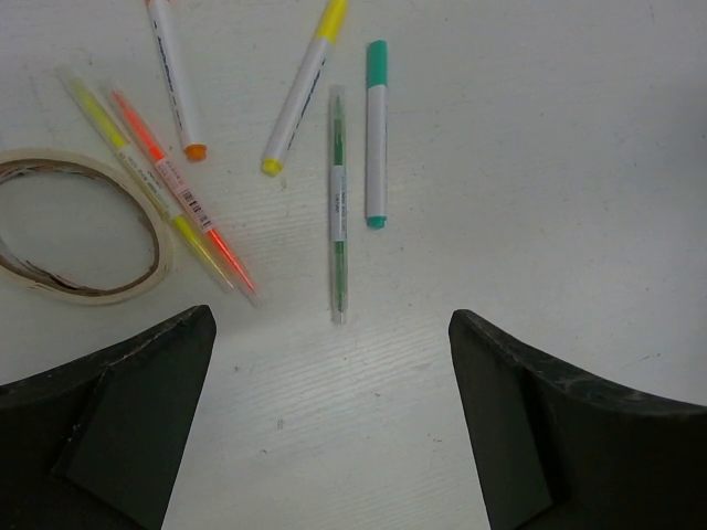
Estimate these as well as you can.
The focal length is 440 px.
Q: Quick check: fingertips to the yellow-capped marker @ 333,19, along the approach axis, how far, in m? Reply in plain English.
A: Projected onto the approach axis, the distance from the fingertips to the yellow-capped marker @ 333,19 comes to 0.216 m.
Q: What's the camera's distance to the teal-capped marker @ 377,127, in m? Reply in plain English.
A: From where the picture was taken, the teal-capped marker @ 377,127 is about 0.282 m away.
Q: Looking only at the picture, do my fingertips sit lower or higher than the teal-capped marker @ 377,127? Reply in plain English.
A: In the picture, the fingertips appear lower than the teal-capped marker @ 377,127.
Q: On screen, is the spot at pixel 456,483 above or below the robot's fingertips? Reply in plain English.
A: In the picture, the spot at pixel 456,483 is below the robot's fingertips.
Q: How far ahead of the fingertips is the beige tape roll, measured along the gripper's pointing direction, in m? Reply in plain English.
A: The forward offset of the beige tape roll from the gripper's fingertips along the approach axis is 0.101 m.
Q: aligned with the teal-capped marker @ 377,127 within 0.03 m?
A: No.
